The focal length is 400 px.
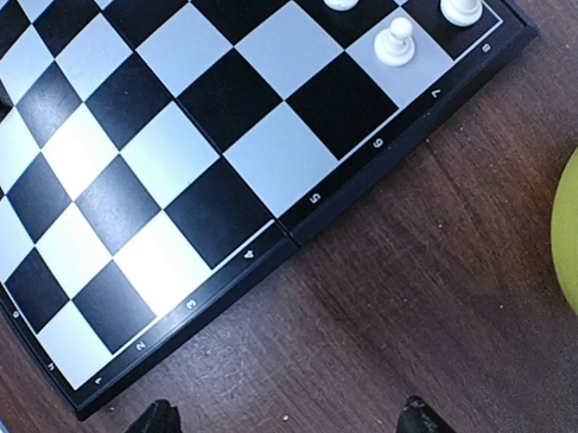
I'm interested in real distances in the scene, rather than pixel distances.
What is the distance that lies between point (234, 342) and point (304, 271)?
0.147 ft

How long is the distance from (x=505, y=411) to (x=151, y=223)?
184 millimetres

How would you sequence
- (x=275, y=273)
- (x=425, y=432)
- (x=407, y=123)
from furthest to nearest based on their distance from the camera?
(x=275, y=273) → (x=407, y=123) → (x=425, y=432)

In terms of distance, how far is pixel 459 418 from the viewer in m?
0.162

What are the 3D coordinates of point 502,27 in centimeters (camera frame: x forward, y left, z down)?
(14.1, -9.1, -7.9)

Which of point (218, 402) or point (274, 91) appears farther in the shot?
point (218, 402)

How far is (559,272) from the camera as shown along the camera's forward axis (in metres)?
0.135

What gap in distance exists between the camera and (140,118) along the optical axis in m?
0.156

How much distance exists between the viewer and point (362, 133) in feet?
0.488

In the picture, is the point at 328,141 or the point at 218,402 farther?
the point at 218,402

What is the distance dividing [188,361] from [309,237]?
0.083 meters

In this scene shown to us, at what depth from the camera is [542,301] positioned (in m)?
0.158

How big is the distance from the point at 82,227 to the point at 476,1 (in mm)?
189

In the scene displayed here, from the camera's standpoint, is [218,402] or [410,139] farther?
[218,402]

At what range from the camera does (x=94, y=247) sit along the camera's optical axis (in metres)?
0.160

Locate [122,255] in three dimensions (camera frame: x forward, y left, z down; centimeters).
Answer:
(15.8, 6.9, 1.7)

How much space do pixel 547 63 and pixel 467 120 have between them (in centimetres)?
5.5

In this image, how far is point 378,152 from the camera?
14.8 centimetres

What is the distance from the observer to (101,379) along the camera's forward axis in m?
0.161

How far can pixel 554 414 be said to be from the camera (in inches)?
6.18

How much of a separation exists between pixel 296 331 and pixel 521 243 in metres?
0.107

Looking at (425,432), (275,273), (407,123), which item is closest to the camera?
(425,432)

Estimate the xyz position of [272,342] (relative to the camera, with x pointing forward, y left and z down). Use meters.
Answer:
(0.170, 0.007, 0.055)
